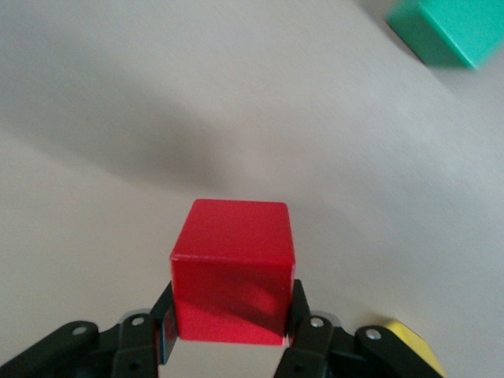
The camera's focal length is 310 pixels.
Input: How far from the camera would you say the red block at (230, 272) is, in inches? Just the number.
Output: 4.8
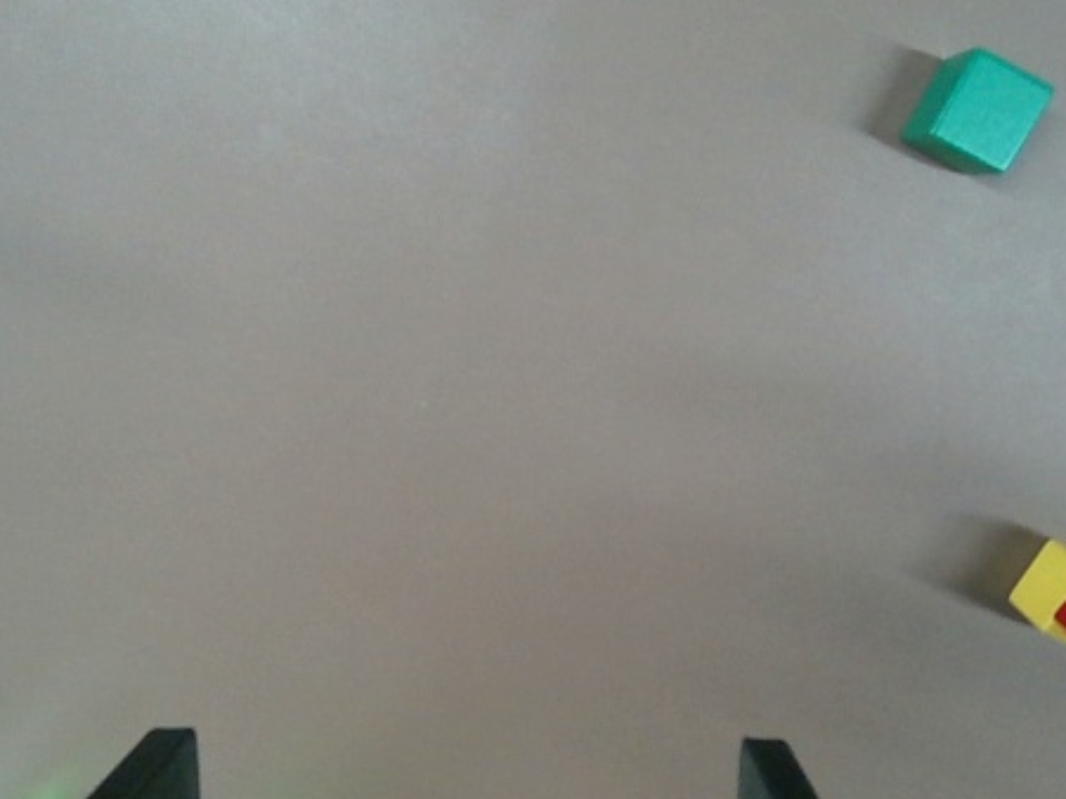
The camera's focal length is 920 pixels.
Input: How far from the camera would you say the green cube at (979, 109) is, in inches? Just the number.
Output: 19.3
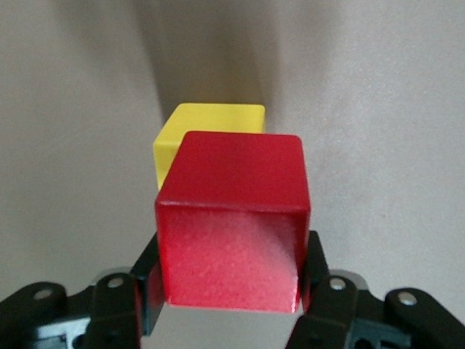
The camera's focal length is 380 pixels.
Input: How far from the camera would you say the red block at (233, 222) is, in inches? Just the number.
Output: 4.7
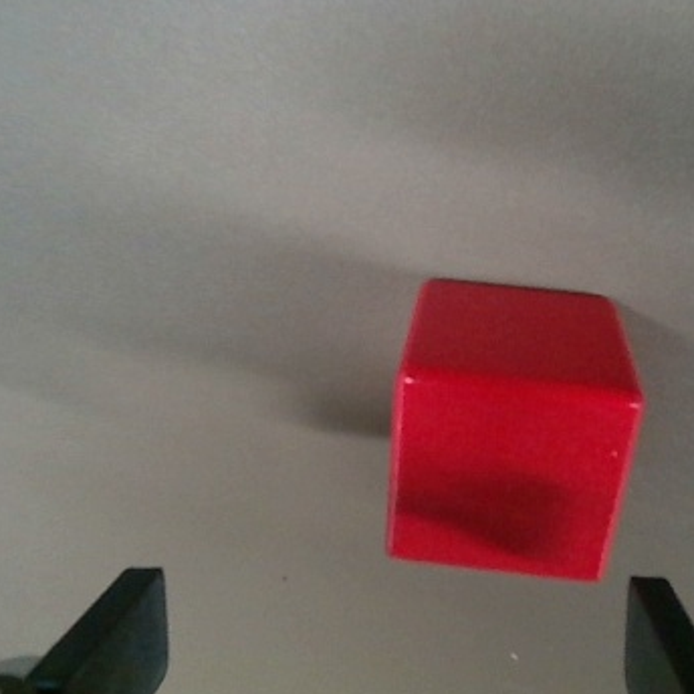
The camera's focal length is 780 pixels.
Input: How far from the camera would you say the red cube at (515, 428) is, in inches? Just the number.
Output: 6.5
